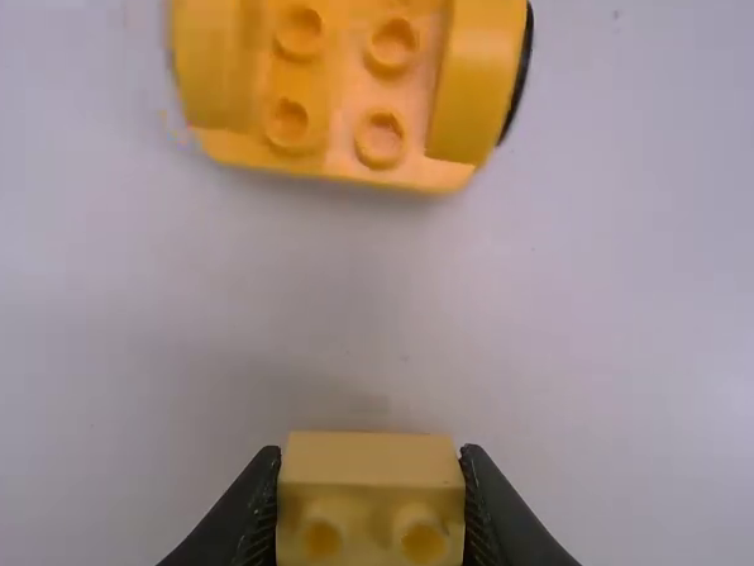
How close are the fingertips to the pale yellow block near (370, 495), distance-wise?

1.0 centimeters

